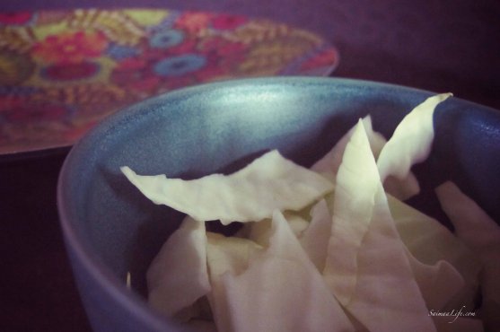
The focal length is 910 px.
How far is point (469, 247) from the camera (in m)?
0.309
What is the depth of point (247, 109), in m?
0.325
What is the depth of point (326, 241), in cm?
29.5
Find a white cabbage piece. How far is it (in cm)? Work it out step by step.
Position in the image: (238, 189)
Opposite edges: (144, 195), (331, 186)
Size in the image = √((331 - 144)² + (195 - 186)²) = 187 px
Actual size ≈ 6.3 cm
Depth = focal length × actual size / size in the image = 910 × 6.3 / 187 = 30.7 cm
